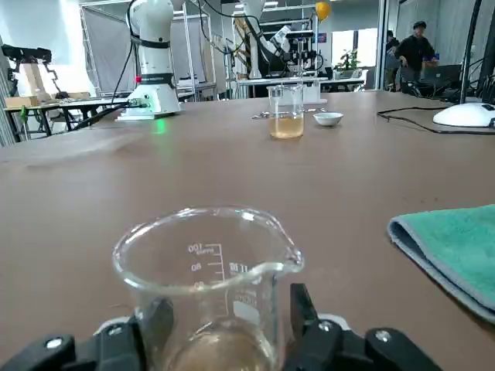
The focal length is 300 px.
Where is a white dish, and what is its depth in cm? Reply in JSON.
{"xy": [327, 119], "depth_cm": 68.8}
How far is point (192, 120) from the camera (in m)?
0.96
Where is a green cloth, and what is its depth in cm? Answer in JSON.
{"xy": [451, 243], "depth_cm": 20.0}
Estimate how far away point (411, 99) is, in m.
1.13
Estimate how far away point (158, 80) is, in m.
1.06
